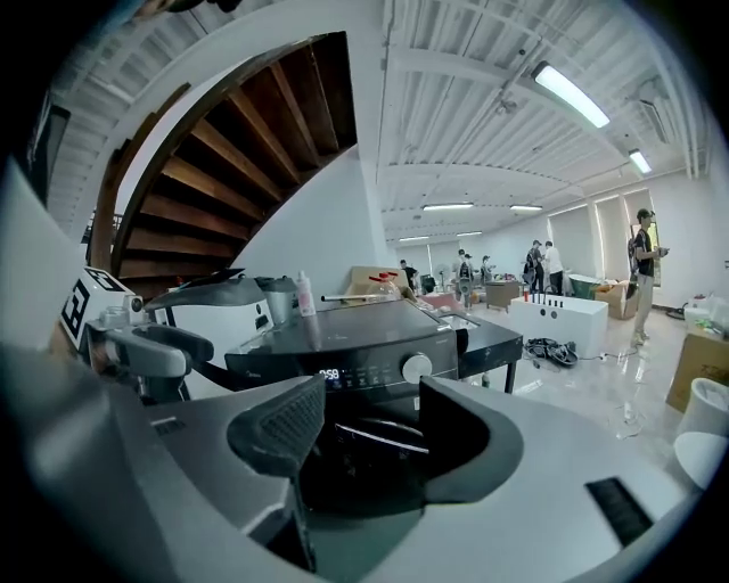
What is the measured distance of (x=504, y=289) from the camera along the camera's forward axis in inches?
141.21

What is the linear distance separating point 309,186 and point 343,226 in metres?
0.583

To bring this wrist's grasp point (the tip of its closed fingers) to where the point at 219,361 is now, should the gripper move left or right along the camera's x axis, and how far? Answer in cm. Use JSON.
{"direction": "left", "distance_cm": 55.9}

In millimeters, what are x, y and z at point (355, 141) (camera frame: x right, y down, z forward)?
(-128, -1669, 1558)

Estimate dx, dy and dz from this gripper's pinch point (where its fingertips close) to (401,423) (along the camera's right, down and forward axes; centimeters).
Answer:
(8.7, 25.8, 24.1)

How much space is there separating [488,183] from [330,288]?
12.120 feet

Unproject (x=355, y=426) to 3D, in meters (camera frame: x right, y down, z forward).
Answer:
(-0.026, 0.302, 0.330)

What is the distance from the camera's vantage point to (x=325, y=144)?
4.563ft

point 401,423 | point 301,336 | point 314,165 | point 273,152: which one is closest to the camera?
point 401,423

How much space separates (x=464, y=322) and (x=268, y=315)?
136.8 cm

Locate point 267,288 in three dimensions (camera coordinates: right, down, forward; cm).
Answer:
(-75.8, -2.5, 119.7)

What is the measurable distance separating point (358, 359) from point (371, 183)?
2.346 m

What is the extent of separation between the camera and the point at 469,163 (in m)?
2.187

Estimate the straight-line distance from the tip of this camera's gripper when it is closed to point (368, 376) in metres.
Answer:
0.270

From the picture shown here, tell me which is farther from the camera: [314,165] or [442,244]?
[442,244]

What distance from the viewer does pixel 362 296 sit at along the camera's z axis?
1285mm

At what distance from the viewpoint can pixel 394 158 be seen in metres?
2.093

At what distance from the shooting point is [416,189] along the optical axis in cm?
307.9

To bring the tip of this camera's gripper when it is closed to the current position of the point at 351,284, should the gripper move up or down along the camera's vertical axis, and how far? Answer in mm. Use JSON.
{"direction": "up", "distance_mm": 129}

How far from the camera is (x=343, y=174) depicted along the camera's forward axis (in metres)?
1.660

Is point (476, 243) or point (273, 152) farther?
point (476, 243)

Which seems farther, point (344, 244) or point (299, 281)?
point (344, 244)

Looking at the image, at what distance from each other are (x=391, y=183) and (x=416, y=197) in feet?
3.105

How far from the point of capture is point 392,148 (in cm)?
185.8

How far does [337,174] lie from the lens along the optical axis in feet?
5.414

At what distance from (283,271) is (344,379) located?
1686mm

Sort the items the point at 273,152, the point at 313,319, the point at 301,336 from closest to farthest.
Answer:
1. the point at 301,336
2. the point at 313,319
3. the point at 273,152
